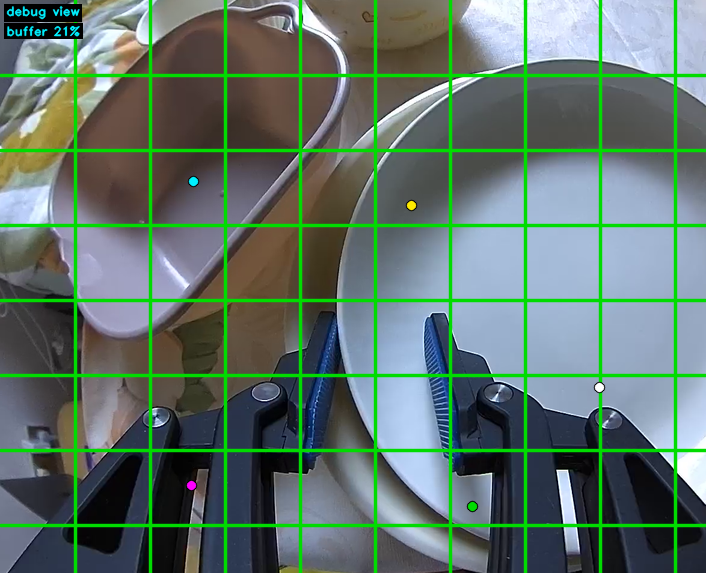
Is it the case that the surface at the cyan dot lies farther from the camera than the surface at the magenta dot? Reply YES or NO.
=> YES
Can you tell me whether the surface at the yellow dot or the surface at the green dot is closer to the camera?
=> The surface at the green dot
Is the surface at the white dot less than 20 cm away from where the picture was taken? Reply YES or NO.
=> YES
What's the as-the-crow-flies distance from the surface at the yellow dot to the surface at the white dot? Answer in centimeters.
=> 9.7 cm
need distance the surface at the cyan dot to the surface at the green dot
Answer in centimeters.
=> 20.8 cm
